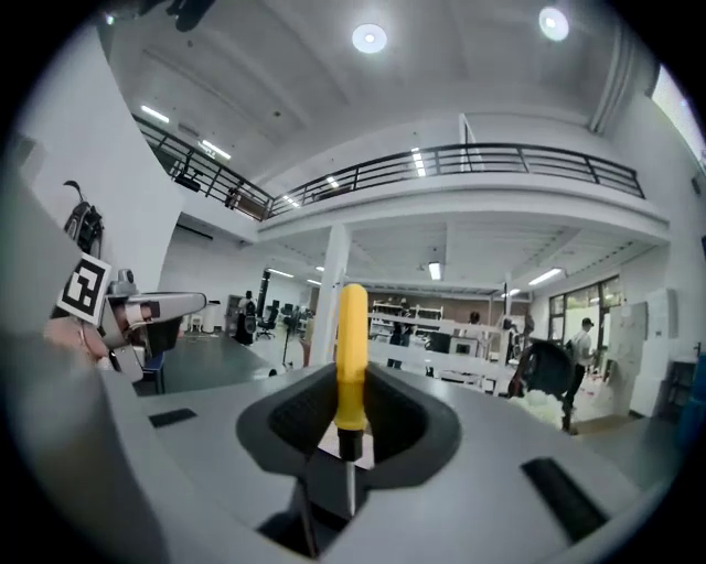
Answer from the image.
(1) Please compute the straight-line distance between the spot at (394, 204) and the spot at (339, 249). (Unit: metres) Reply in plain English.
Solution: The real-world distance between the spot at (394, 204) and the spot at (339, 249) is approximately 0.97m.
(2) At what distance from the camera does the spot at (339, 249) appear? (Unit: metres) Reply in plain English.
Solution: The image puts the spot at (339, 249) at a depth of 2.33m.
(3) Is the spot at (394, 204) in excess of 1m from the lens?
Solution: yes
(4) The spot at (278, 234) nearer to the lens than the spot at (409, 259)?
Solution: yes
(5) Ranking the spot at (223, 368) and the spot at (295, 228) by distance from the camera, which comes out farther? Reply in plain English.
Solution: Ranking the spot at (223, 368) and the spot at (295, 228) by depth, the farther comes out as the spot at (295, 228).
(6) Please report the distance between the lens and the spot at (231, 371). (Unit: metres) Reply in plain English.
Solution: In camera coordinates, the spot at (231, 371) has a depth of 1.99m.
